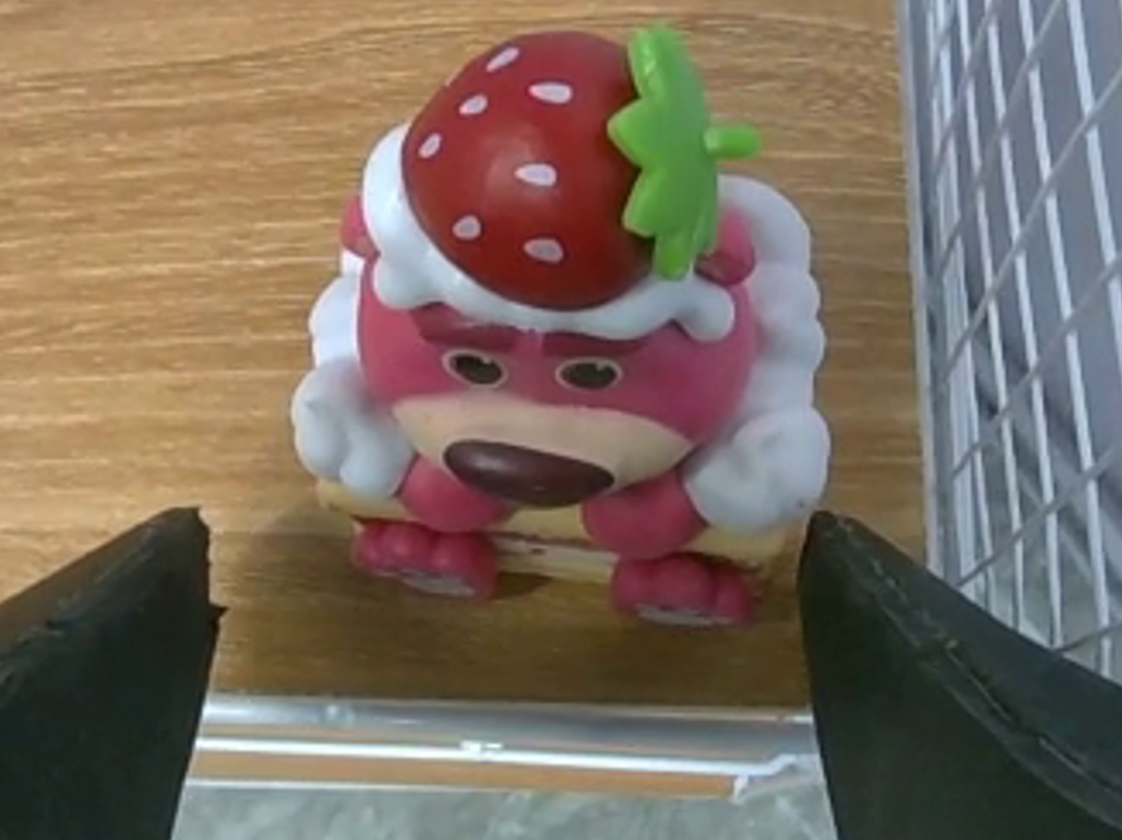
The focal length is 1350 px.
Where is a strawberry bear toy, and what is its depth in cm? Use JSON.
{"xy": [567, 334], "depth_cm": 10.6}
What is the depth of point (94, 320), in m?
0.17
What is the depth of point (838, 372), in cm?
16.3
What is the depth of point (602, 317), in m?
0.10
